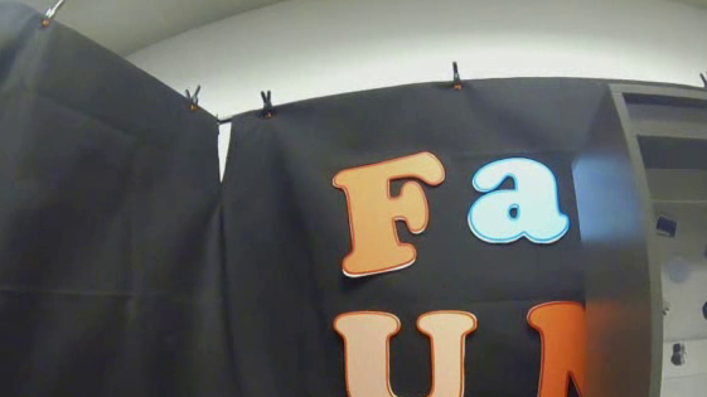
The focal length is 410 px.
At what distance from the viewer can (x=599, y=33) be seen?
4.335ft

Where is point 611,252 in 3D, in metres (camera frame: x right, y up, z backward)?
(0.380, -0.072, -0.503)

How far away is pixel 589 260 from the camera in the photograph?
2.050 ft

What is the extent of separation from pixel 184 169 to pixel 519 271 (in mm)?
874

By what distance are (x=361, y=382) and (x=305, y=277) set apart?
33.4cm

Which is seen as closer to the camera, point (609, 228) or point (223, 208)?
point (609, 228)

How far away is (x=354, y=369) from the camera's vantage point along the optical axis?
87.7 cm

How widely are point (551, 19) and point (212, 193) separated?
151.0 cm

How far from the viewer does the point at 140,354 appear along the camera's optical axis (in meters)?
0.671

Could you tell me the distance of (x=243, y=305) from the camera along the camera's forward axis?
3.205 feet

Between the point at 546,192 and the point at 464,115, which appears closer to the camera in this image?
the point at 546,192

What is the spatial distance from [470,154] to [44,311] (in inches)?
39.30

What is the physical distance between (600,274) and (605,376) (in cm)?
19.1

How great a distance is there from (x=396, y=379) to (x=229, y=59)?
183.9cm

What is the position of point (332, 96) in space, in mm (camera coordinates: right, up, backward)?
(-67, 356, -1195)

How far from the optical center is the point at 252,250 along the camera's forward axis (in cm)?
104.3

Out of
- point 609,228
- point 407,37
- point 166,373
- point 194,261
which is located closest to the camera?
point 609,228

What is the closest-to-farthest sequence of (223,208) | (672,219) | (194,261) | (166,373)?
(672,219) → (166,373) → (194,261) → (223,208)

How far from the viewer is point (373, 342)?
885 mm

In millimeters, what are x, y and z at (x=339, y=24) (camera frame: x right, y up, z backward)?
(-74, 927, -1719)

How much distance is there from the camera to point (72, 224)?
0.623 m

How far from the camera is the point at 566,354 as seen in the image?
70.3 centimetres
